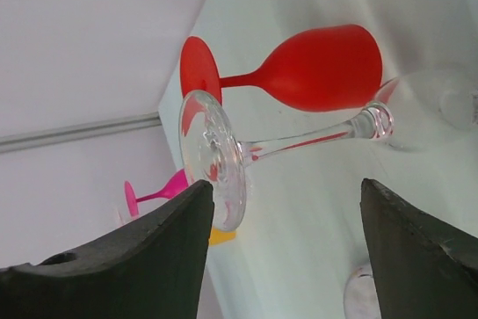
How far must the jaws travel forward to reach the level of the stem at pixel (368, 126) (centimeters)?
about 7.6 centimeters

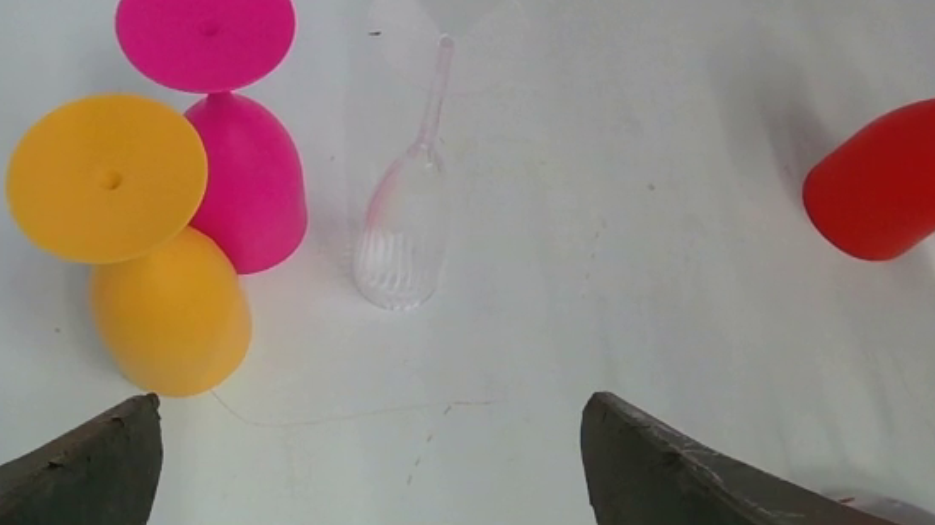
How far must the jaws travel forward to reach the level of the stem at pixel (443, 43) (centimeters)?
about 17.1 centimeters

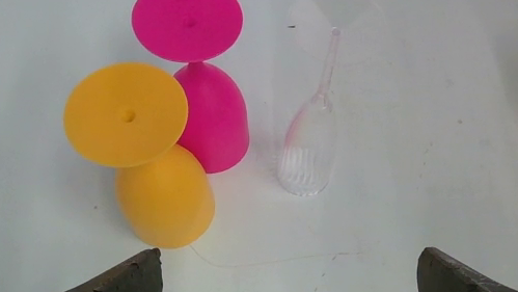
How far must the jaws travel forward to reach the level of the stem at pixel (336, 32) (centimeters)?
about 16.9 centimeters

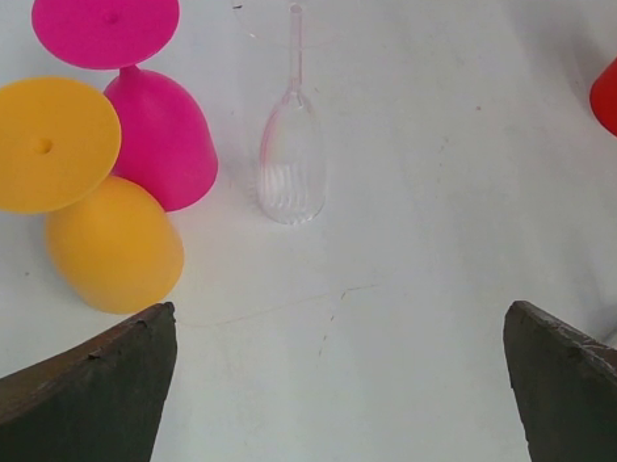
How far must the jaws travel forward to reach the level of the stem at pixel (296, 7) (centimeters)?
about 17.9 centimeters

